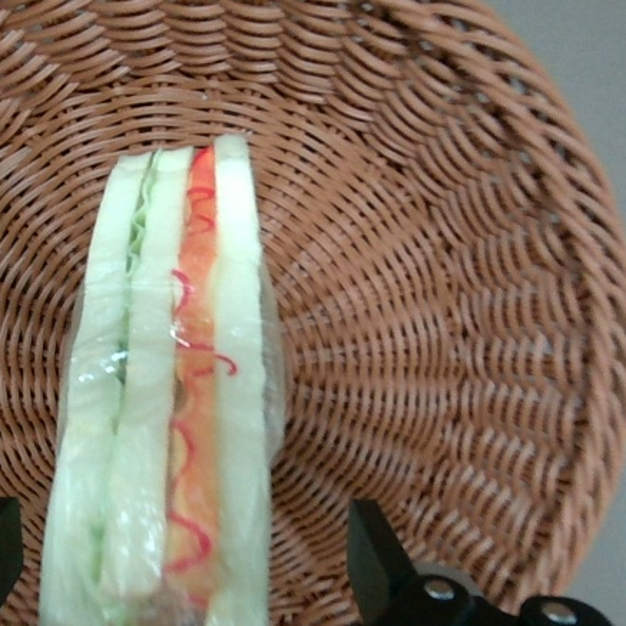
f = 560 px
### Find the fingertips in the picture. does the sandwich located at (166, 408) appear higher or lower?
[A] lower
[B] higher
B

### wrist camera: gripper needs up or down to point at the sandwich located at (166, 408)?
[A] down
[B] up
B

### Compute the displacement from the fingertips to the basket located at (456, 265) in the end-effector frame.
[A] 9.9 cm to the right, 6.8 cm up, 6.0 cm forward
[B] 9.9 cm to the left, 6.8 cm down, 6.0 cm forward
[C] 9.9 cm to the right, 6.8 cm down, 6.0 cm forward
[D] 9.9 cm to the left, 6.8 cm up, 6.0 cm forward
A

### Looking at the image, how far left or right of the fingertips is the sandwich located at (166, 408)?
0.3 cm to the left

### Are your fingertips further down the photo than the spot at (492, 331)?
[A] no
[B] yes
B

